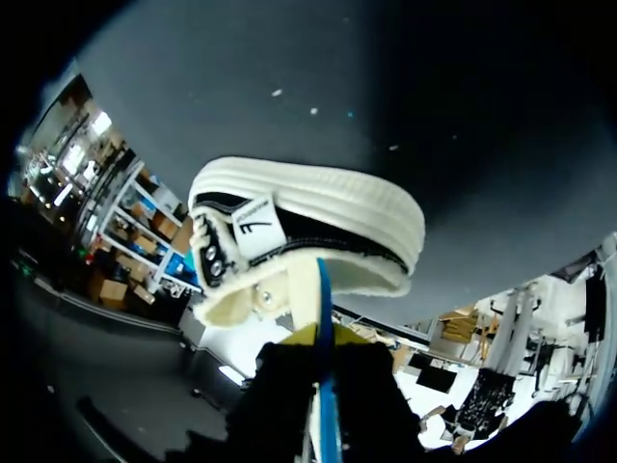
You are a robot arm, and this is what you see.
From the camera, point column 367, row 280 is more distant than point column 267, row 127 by 0.030m.
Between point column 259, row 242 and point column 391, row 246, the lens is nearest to point column 391, row 246.
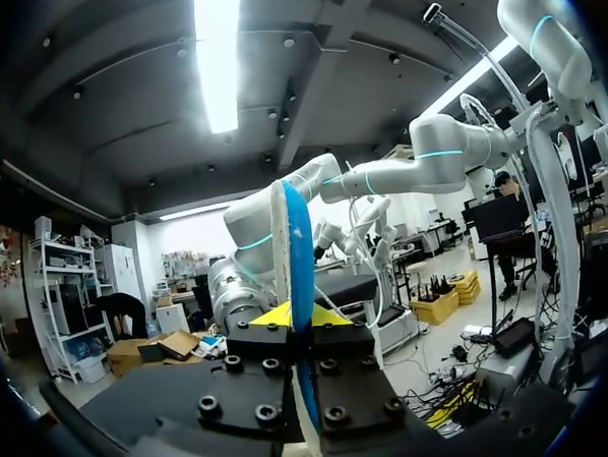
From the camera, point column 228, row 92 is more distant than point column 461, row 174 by 1.117m.
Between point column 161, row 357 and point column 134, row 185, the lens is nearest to point column 161, row 357.
